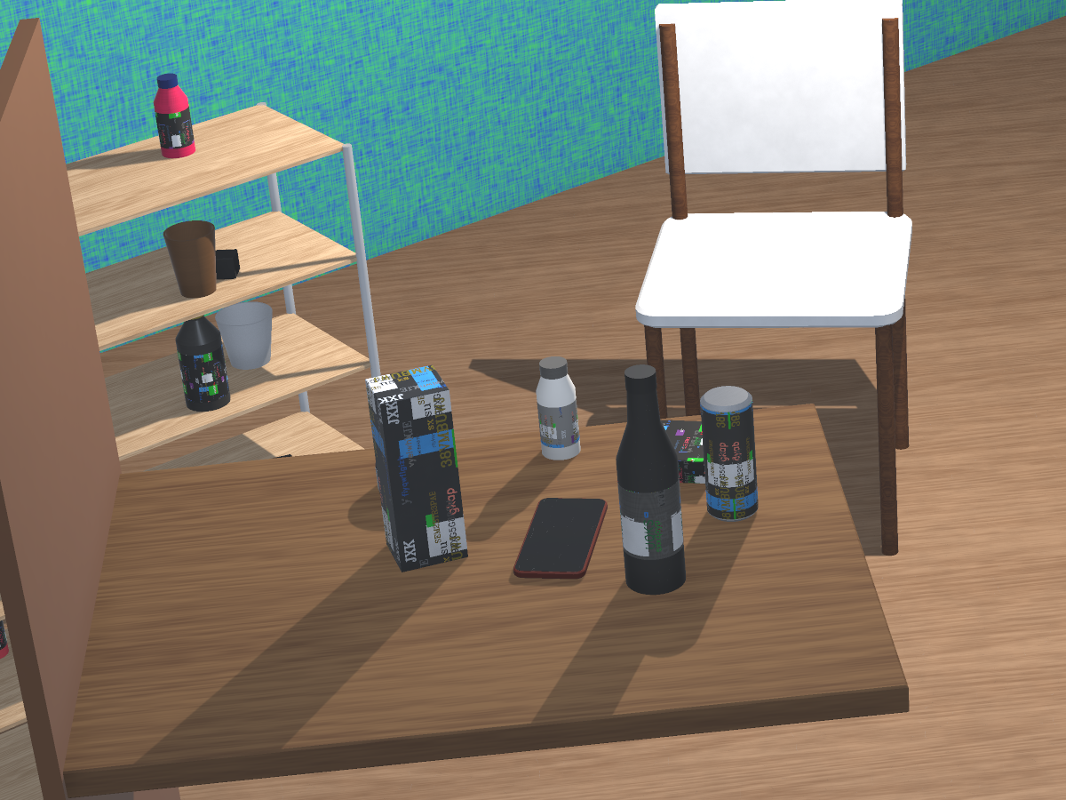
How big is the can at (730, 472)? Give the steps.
Physical span: about 14.1 cm
Endpoints: (725, 386), (733, 520)
Span in pixels = sqrt((733 - 725)^2 + (520 - 386)^2) = 134 px
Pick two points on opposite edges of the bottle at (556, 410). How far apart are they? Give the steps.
Physical span: about 11.5 cm
Endpoints: (552, 356), (561, 459)
Span in pixels = sqrt((561 - 552)^2 + (459 - 356)^2) = 103 px
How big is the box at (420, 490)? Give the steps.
Physical span: about 20.3 cm
Endpoints: (405, 371), (430, 565)
Span in pixels = sqrt((430 - 405)^2 + (565 - 371)^2) = 196 px
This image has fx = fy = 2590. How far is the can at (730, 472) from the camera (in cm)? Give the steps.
Distance = focal length * physical span / span in pixels = 2590 * 14.1 / 134 = 272.5 cm
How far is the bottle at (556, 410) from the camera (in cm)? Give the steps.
Distance = focal length * physical span / span in pixels = 2590 * 11.5 / 103 = 289.2 cm
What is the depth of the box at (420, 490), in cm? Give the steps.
Distance = focal length * physical span / span in pixels = 2590 * 20.3 / 196 = 268.2 cm
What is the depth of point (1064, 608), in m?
4.20
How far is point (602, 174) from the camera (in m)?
6.02
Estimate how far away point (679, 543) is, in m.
2.54
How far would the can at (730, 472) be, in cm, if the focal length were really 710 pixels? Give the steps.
Distance = focal length * physical span / span in pixels = 710 * 14.1 / 134 = 74.7 cm
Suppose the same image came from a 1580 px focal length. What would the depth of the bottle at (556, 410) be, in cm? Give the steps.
Distance = focal length * physical span / span in pixels = 1580 * 11.5 / 103 = 176.4 cm
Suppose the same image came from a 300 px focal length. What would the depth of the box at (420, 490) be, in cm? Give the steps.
Distance = focal length * physical span / span in pixels = 300 * 20.3 / 196 = 31.1 cm
